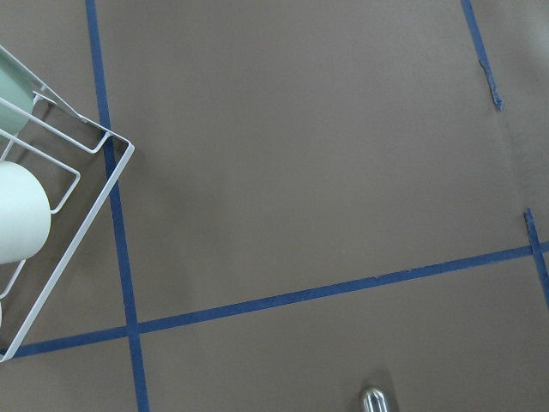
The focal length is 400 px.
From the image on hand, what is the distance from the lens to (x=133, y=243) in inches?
15.01

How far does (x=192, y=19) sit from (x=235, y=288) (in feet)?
0.927

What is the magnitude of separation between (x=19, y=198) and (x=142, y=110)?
0.163 meters

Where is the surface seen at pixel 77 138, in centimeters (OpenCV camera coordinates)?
(-19.5, -6.9, 39.3)

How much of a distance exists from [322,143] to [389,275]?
146 mm

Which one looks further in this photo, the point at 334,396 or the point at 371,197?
the point at 371,197

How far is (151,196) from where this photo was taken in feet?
1.276

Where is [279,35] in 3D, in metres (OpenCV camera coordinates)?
(0.005, -0.182, 0.422)

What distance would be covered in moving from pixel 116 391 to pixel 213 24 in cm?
37.3

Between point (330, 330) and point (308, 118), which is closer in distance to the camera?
point (330, 330)

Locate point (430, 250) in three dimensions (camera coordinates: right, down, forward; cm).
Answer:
(15.3, 4.1, 39.4)

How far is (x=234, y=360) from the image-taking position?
369 mm

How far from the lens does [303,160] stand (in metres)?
0.402

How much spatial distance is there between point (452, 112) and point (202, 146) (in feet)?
0.860

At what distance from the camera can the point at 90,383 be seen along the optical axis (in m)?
0.360

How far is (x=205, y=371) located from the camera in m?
0.367

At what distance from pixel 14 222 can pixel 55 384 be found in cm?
17.4

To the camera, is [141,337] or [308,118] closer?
[141,337]

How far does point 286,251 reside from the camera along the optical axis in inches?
15.25

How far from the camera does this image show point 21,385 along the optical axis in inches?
14.06

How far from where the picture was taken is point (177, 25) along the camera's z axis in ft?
1.370
